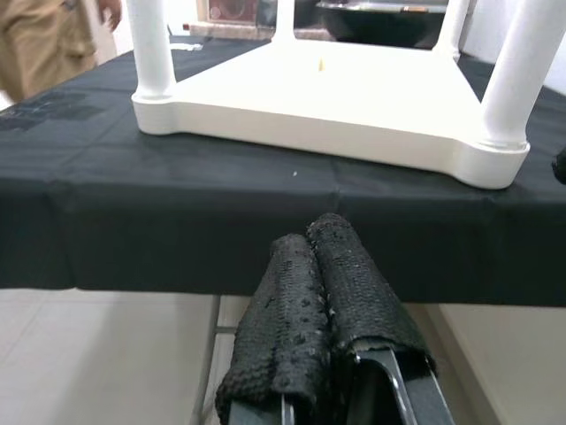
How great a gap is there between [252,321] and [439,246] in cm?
29.9

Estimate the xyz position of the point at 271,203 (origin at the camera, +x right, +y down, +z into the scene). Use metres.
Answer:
(-0.012, -0.007, 0.318)

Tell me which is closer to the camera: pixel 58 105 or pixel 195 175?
pixel 195 175

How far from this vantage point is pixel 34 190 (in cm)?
30.6

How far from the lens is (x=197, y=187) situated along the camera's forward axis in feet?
1.053

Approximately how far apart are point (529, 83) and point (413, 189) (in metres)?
0.121

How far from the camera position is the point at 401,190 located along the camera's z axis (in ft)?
1.054

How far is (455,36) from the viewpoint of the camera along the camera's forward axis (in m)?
0.718

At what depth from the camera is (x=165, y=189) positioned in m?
0.319

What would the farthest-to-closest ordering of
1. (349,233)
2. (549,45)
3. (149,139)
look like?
(149,139)
(549,45)
(349,233)

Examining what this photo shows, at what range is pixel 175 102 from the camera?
1.295 ft

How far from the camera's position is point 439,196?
0.318 metres

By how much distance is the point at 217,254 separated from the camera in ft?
1.085

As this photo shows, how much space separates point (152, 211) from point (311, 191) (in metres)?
0.141

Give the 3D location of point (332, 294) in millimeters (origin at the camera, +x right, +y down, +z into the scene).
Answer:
(9, 15, 67)

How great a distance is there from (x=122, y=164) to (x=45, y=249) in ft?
0.337

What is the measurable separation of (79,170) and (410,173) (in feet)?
1.014

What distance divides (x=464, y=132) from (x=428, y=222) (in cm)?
10.0

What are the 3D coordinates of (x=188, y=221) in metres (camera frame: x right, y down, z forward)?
(-0.085, 0.009, 0.320)

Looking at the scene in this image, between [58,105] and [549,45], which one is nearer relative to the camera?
[549,45]

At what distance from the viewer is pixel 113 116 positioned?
1.437ft

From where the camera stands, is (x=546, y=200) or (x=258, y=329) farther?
(x=546, y=200)

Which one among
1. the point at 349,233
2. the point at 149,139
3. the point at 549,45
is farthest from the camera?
the point at 149,139
